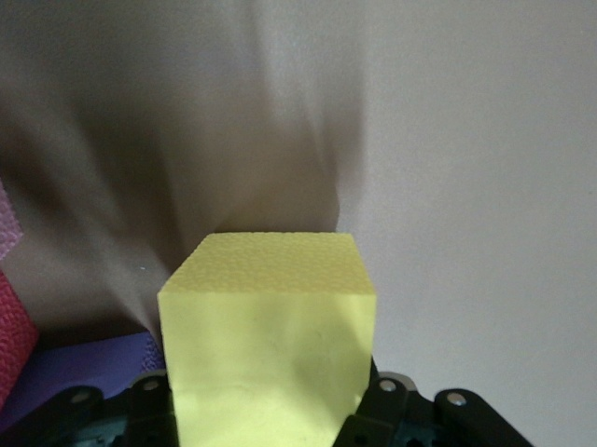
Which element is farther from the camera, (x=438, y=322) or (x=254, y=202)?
(x=438, y=322)

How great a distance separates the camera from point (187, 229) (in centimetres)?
15.3

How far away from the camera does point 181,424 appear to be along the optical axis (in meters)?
0.106

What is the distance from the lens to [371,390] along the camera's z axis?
112 millimetres

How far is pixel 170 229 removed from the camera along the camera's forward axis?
0.151 metres

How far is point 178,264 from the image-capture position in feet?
0.531

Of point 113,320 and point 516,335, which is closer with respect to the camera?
point 113,320

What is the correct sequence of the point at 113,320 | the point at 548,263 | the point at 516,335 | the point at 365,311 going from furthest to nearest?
1. the point at 516,335
2. the point at 548,263
3. the point at 113,320
4. the point at 365,311

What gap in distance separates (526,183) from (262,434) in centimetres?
15.7

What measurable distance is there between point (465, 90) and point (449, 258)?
0.086 m

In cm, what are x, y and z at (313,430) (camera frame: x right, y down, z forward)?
(0.4, 6.5, 11.5)

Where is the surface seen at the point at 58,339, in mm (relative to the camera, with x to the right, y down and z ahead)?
(-118, 54, 174)

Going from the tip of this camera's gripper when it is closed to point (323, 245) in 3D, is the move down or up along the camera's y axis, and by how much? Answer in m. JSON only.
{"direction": "up", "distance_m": 0.055}

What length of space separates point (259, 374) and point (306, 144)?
85 millimetres

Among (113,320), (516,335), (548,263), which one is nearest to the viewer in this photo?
(113,320)

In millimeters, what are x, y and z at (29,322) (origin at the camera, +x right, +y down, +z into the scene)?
(-124, 43, 163)

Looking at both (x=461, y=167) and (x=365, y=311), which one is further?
(x=461, y=167)

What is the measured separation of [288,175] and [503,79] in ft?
0.301

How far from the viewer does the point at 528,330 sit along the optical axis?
23.8 centimetres

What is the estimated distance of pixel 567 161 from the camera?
0.167 meters

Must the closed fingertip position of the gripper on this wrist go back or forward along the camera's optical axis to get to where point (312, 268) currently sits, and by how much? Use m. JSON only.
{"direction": "back", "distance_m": 0.045}

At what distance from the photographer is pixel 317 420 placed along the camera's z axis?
114mm

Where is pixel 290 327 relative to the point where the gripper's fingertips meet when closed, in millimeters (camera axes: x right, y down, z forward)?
(7, -34, -61)

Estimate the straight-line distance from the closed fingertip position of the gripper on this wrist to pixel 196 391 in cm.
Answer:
6.2

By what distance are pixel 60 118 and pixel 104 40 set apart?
0.031m

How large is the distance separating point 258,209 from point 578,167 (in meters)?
0.152

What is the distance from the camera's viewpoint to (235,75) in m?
0.123
